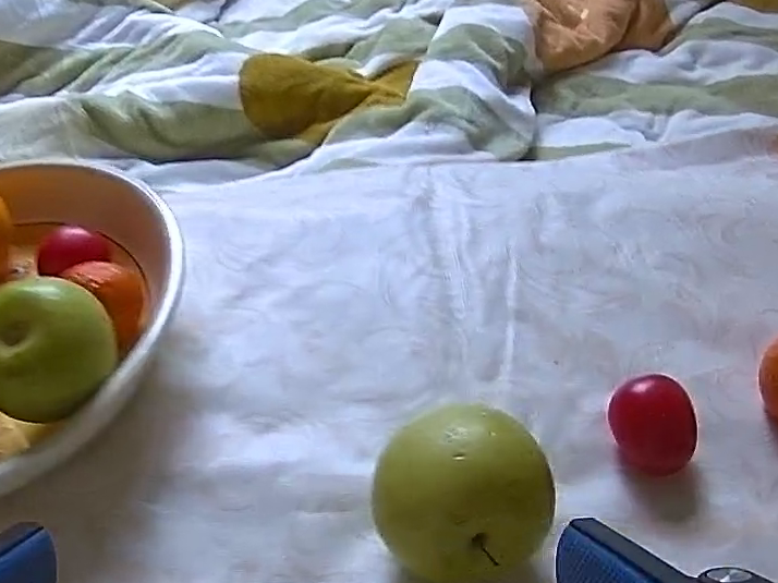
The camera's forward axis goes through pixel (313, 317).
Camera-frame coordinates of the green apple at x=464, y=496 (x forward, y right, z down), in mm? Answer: 212, 43, 40
